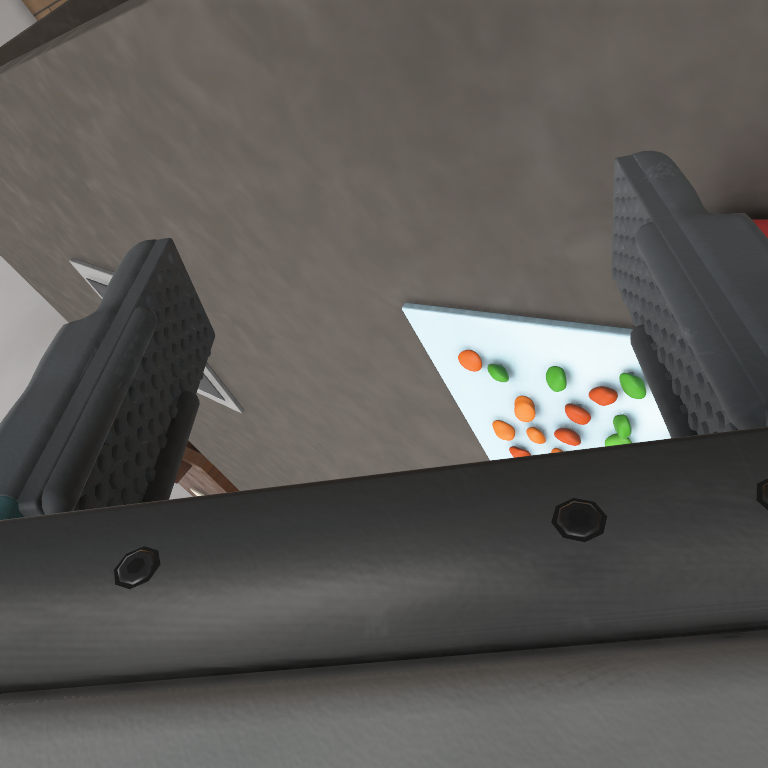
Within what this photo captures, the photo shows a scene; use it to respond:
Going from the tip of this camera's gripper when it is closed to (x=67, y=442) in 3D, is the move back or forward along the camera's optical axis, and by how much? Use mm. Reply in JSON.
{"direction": "back", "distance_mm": 50}

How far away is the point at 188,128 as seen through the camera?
554mm

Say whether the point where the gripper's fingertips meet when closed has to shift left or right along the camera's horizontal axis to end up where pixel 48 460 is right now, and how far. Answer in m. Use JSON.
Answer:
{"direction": "left", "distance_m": 0.052}

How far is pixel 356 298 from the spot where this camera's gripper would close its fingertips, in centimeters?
46.2

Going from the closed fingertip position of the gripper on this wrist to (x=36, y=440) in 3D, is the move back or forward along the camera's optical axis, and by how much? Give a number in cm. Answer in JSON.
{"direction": "back", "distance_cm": 5.0}

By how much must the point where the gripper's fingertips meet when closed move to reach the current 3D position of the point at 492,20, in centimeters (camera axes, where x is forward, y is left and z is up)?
(17.0, -4.9, 14.4)

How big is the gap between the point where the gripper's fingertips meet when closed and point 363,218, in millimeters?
370

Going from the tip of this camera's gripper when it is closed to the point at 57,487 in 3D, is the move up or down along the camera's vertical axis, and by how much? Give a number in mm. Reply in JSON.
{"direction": "down", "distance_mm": 44}

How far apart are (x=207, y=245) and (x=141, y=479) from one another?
63.0 cm

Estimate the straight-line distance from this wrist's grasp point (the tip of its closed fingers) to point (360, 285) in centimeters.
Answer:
44.1

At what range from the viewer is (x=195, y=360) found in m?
0.150

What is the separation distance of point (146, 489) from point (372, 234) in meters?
0.418

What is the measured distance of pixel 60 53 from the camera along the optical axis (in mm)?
582

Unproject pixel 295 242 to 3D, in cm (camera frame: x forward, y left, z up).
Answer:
(59.6, 7.9, 12.6)

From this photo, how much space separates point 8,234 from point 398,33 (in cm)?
103.9

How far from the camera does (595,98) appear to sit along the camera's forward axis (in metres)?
0.320

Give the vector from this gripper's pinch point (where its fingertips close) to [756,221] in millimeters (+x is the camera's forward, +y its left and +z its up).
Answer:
(153, -166, 44)

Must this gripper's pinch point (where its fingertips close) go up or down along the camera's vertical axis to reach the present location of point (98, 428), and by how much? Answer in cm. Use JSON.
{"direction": "down", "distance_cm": 3.6}

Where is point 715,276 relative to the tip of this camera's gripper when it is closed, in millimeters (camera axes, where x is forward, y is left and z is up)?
(-52, -47, -13)

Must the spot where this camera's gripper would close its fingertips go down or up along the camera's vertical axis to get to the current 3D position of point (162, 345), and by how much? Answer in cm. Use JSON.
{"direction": "down", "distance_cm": 2.1}
